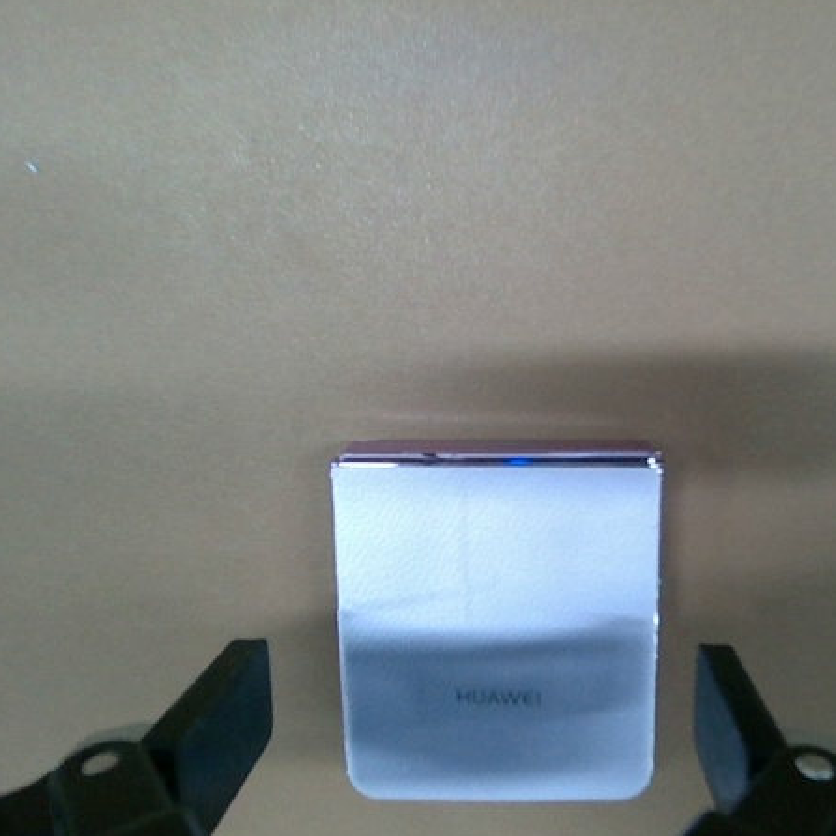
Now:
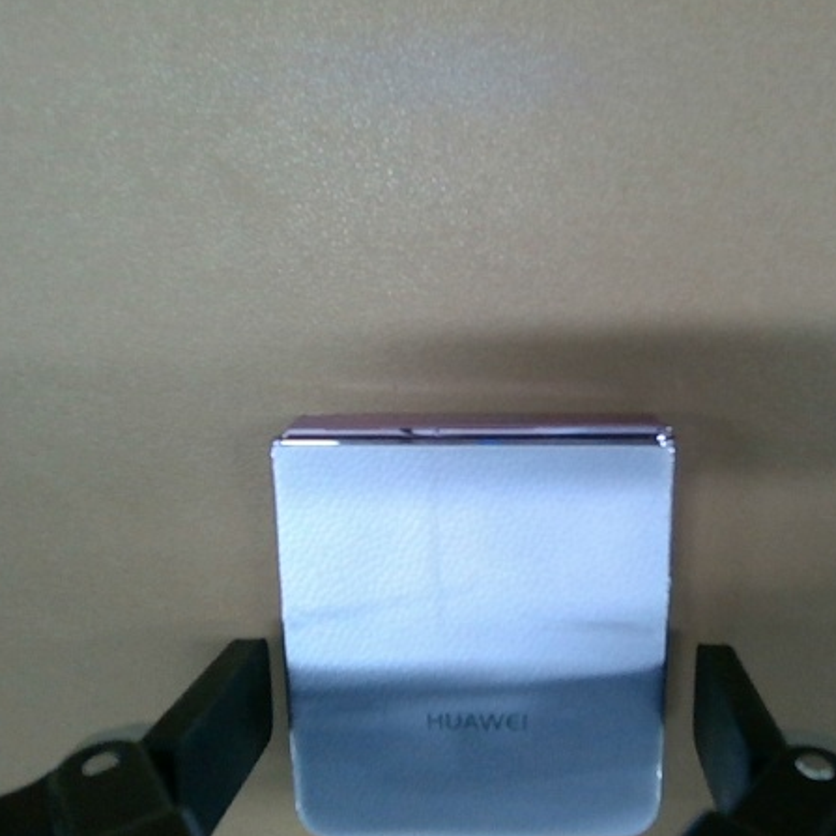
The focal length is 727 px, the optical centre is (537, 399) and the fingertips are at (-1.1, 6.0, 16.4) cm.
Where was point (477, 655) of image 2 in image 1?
[498, 641]
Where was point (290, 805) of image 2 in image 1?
[338, 771]
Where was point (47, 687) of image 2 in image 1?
[135, 668]
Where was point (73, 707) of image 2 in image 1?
[157, 686]
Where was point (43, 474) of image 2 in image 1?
[136, 489]
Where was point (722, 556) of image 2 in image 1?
[718, 552]
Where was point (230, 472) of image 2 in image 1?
[292, 488]
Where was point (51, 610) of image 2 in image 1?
[139, 603]
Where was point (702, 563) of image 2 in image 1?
[694, 561]
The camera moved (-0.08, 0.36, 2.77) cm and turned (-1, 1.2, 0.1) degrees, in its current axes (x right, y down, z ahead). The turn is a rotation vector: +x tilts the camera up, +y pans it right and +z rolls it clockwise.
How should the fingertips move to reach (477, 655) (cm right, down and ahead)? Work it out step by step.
Match in image 1: (498, 641)
Lens distortion: small
Without the rotation = (498, 641) rotated by (1, -1.2, -0.1) degrees = (483, 627)
Shift in y = 627 - 655 = -28 px
Pixels from centre = 627 - 399 = 228 px
Depth = (focal length × move down - pixels from centre × move ahead) / shift = (727 × 0.36 - 228 × 2.77) / (-28) = (261.72 - 631.56) / (-28) = -369.84 / (-28) = 13.2 cm
Right of the camera = (x - centre x) × depth / focal length = (477 - 537) × 13.2 / 727 = -1.1 cm
Down from the camera = (y - centre y) × depth / focal length = (655 - 399) × 13.2 / 727 = 4.6 cm
Offset = (right, down, depth) - fingertips = (-1.1, 4.6, 13.2) - (-1.1, 6.0, 16.4) = (0.0, -1.4, -3.2) cm
If I closed now, would that point be between the fingertips? maybe
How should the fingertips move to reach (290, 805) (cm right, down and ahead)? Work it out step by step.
Match in image 1: (338, 771)
Lens distortion: small
Without the rotation = (338, 771) rotated by (1, -1.2, -0.1) degrees = (324, 758)
Shift in y = 758 - 805 = -47 px
Pixels from centre = 758 - 399 = 359 px
Depth = (focal length × move down - pixels from centre × move ahead) / shift = (727 × 0.36 - 359 × 2.77) / (-47) = (261.72 - 994.43) / (-47) = -732.71 / (-47) = 15.6 cm
Right of the camera = (x - centre x) × depth / focal length = (290 - 537) × 15.6 / 727 = -5.3 cm
Down from the camera = (y - centre y) × depth / focal length = (805 - 399) × 15.6 / 727 = 8.7 cm
Offset = (right, down, depth) - fingertips = (-5.3, 8.7, 15.6) - (-1.1, 6.0, 16.4) = (-4.2, 2.7, -0.8) cm
If I closed now, would that point be between the fingertips? no
